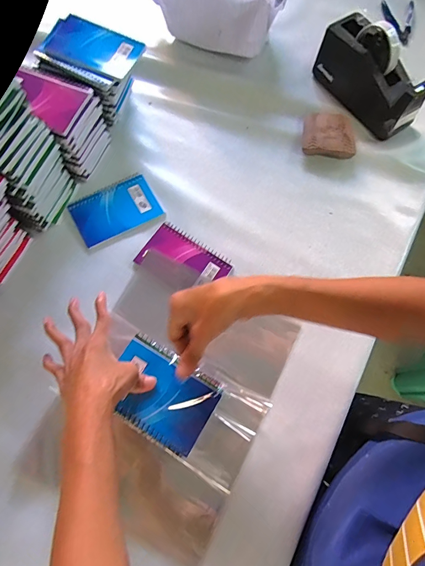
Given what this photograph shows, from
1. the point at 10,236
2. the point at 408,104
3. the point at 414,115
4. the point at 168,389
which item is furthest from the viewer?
the point at 414,115

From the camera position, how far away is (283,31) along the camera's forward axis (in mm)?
711

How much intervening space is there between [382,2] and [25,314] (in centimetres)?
96.9

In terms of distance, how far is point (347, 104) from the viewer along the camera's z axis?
2.149ft

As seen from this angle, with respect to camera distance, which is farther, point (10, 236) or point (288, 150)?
point (288, 150)

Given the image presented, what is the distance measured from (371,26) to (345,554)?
0.755 meters

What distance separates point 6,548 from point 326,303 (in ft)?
1.594

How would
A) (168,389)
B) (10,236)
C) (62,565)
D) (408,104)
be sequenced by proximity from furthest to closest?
(408,104), (10,236), (168,389), (62,565)

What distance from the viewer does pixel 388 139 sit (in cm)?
64.3

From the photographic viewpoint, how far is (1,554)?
1.406 ft

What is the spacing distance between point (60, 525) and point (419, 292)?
35.5 centimetres

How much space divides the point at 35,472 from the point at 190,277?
32.2cm

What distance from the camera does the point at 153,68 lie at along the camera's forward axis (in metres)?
0.665

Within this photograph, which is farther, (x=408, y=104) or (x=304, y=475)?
(x=408, y=104)

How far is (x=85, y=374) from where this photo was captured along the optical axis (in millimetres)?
362

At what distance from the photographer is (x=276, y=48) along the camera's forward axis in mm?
702

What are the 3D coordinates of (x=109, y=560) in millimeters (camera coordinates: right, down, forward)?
(-72, 194, 243)

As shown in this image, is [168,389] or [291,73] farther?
[291,73]

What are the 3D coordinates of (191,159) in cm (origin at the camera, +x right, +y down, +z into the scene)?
(-3.6, -21.8, 61.3)

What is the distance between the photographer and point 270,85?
68.0 cm

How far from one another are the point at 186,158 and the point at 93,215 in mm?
191

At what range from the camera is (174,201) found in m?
0.577

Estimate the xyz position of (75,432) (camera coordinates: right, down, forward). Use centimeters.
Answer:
(-12.3, 13.4, 31.4)
